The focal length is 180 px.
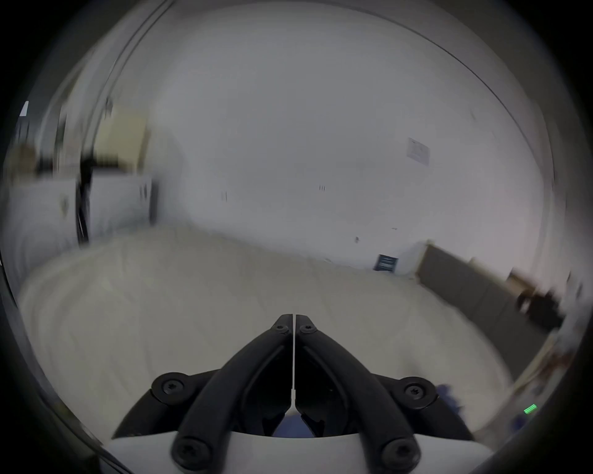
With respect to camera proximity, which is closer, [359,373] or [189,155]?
[359,373]

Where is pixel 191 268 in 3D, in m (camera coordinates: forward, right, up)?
(0.617, -0.423, -0.122)

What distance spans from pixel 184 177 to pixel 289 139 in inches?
32.29

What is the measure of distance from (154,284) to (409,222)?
1.541m

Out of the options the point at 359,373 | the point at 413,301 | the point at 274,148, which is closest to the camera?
the point at 359,373

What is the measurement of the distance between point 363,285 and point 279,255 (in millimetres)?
510

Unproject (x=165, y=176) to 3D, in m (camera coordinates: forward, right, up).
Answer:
(1.100, -1.052, 0.491)

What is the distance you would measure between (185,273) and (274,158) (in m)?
0.879

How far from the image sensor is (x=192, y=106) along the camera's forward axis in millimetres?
965

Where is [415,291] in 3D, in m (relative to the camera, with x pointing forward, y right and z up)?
(0.911, 0.742, -0.336)

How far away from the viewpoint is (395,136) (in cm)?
101.6

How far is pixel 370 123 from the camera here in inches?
39.47

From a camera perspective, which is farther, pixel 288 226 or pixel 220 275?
pixel 288 226

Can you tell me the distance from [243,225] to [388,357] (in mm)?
1110

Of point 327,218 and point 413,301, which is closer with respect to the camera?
point 413,301

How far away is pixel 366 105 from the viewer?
3.170 feet

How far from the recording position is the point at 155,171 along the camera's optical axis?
3.562 feet

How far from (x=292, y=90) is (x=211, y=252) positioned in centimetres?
118.4

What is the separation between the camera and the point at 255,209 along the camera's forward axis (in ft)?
3.809

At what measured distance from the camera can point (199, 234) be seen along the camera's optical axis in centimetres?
100.0

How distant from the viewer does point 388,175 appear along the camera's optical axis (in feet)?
3.582

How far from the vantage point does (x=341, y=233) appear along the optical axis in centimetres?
119.5

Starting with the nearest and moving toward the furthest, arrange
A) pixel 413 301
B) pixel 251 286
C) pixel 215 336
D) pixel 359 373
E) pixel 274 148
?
1. pixel 359 373
2. pixel 215 336
3. pixel 251 286
4. pixel 413 301
5. pixel 274 148
